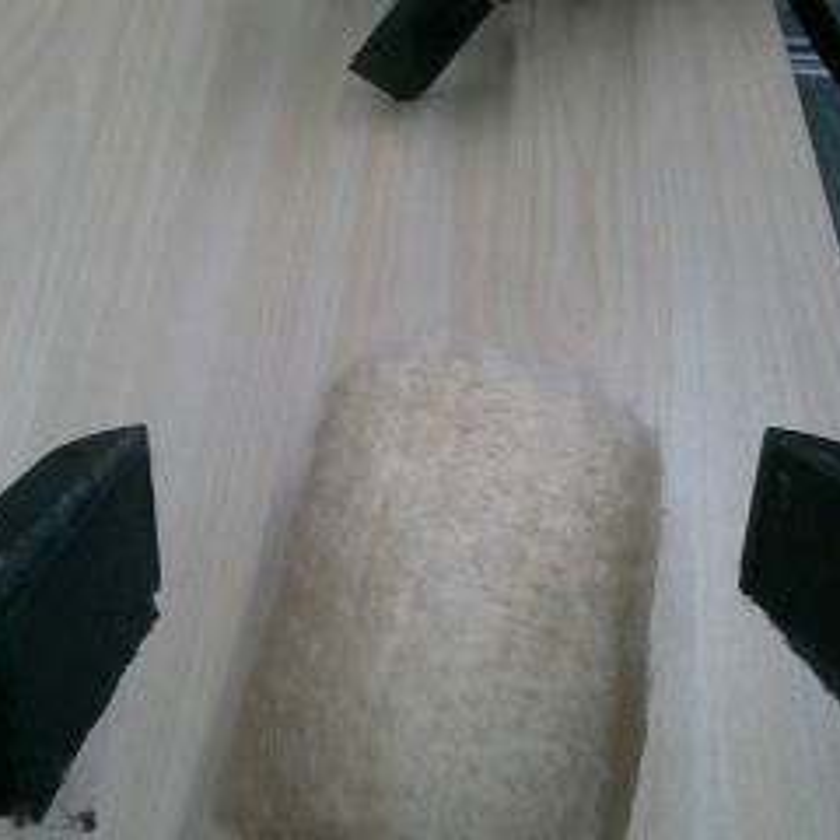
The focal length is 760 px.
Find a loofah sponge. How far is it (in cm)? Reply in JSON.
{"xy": [442, 705], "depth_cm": 9.6}
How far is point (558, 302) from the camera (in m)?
0.20
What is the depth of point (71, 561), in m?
0.07
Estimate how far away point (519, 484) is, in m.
0.11
